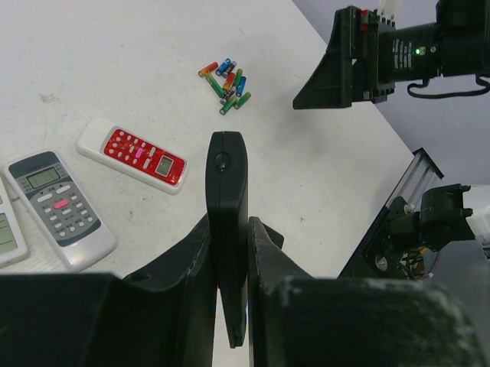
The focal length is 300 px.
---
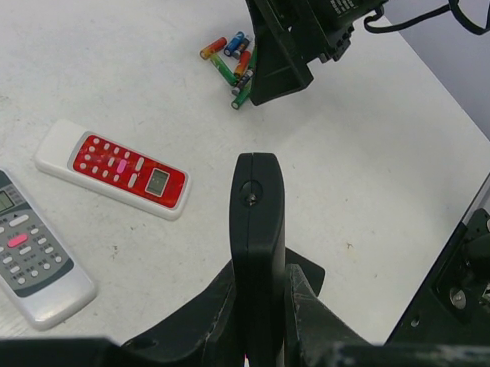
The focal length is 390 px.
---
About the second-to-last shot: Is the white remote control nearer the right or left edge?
left

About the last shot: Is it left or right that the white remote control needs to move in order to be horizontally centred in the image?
right

